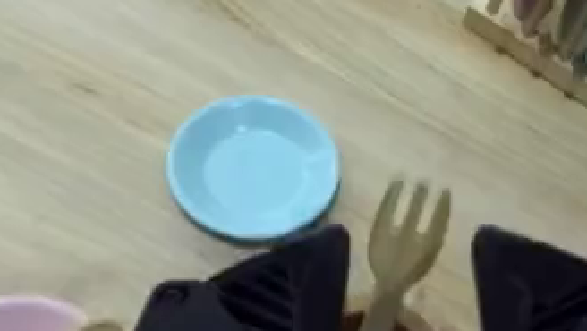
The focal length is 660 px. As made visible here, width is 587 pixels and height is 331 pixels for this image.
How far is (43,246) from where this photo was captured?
300 millimetres

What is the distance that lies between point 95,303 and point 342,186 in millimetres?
121

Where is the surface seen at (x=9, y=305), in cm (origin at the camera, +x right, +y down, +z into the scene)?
(-10.8, 5.5, 27.5)

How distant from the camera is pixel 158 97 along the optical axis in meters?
0.35

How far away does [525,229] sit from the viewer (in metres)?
0.32

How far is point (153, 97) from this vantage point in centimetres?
34.6

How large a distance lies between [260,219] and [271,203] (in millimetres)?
10

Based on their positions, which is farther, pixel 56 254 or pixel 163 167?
pixel 163 167

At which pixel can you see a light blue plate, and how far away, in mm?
(253, 169), 322 mm

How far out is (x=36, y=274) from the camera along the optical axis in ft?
0.96

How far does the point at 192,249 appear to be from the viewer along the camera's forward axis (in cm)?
30.2

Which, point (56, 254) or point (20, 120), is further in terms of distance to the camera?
point (20, 120)

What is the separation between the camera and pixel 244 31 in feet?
1.23

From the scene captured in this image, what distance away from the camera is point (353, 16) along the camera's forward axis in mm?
388

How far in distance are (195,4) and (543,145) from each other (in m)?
0.21

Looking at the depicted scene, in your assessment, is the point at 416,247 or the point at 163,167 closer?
the point at 416,247

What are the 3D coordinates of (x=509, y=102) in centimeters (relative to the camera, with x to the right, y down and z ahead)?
(12.3, -3.6, 36.2)

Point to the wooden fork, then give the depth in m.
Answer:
(399, 263), 0.218 m

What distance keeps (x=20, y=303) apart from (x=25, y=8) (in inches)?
6.61
